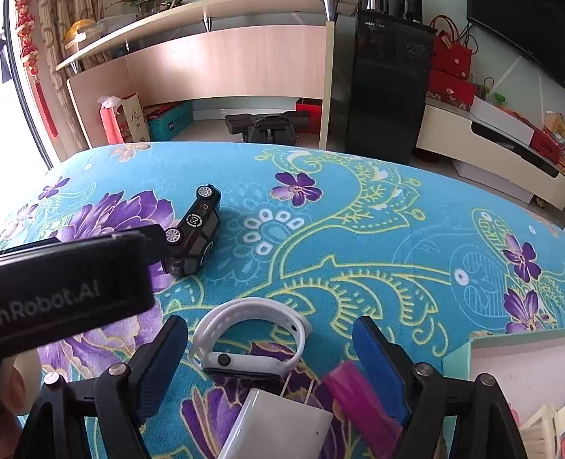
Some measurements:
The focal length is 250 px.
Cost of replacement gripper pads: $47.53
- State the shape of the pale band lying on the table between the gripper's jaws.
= It is shaped like a rounded ring with an open middle.
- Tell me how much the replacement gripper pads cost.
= The replacement gripper pads cost $47.53.
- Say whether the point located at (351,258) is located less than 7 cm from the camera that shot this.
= no
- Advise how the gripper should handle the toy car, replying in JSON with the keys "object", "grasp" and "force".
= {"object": "toy car", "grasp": "close the jaws across the sides of the body, keeping clear of the wheels", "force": "gentle"}
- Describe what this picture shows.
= A gripper reaches over a table with a blue floral covering that holds a black toy car, a pale ring-shaped band and a few other small items, with shelves and furniture in the background.
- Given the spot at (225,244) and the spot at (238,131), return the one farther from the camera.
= spot at (238,131)
